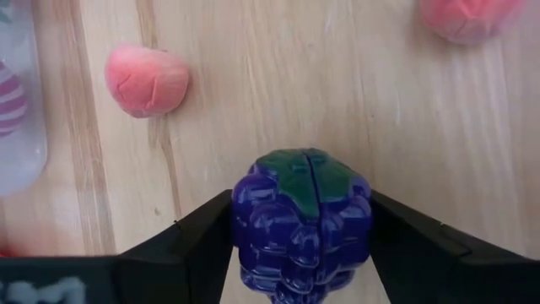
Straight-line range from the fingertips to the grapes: 1.2 in.
